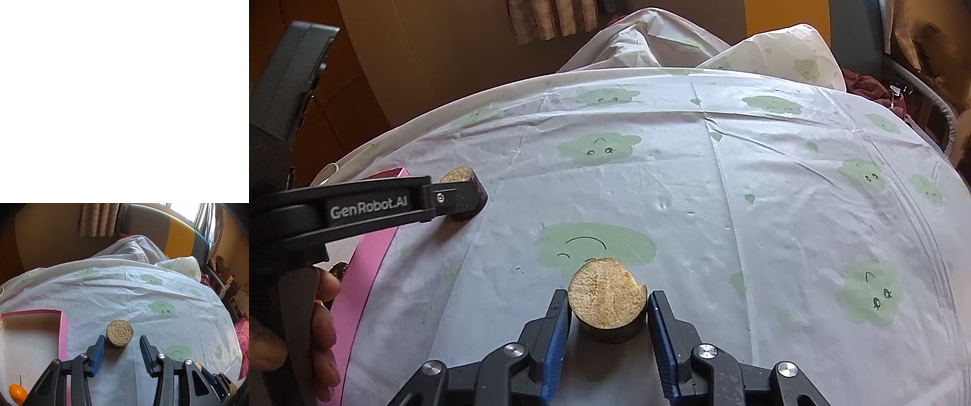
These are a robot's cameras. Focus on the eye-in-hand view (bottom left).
depth reading for point <174, 348>: 142 mm
d(point <137, 364>, the pink tray near <63, 328>): 115 mm
the pink tray near <63, 328> distance from viewpoint: 110 mm
dist point <174, 348> to point <62, 278>: 275 mm
point <138, 333> distance from point <121, 328>: 43 mm
distance camera to point <100, 313>: 157 mm
